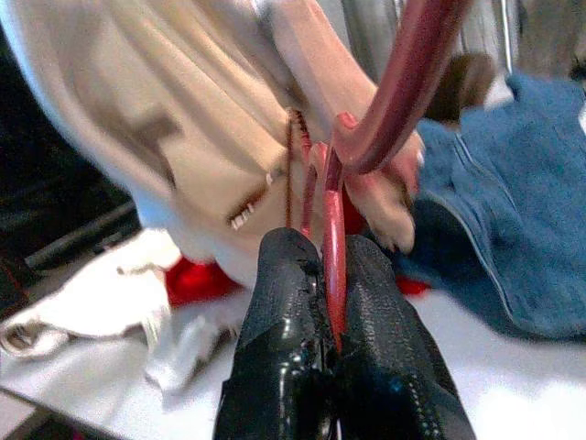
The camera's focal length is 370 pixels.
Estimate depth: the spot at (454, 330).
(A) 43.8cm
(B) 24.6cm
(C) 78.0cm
B
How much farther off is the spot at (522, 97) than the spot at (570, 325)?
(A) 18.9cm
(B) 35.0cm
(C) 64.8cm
A
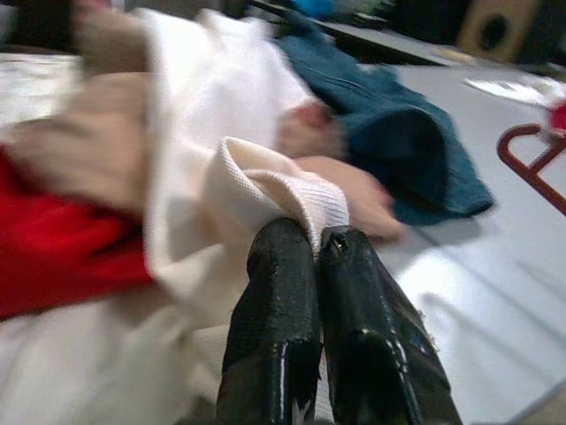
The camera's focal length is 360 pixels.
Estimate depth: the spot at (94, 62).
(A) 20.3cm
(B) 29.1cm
A
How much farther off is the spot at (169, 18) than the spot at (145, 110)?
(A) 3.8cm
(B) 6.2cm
A
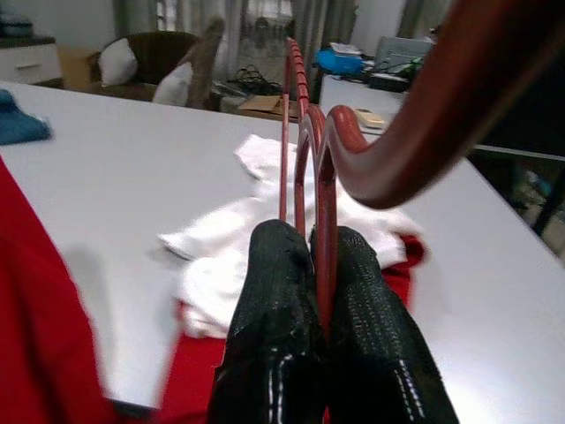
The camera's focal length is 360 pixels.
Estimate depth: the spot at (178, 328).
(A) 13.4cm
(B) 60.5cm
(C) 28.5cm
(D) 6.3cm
C
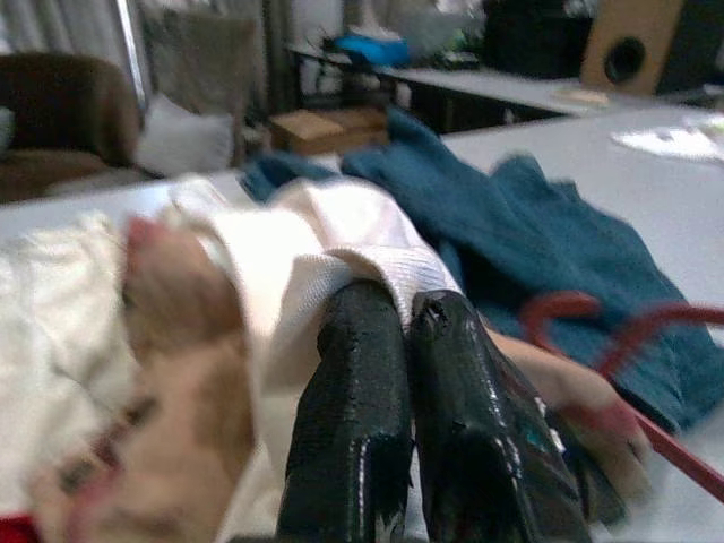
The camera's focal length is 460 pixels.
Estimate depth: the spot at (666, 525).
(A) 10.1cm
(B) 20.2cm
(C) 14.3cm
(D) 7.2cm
B
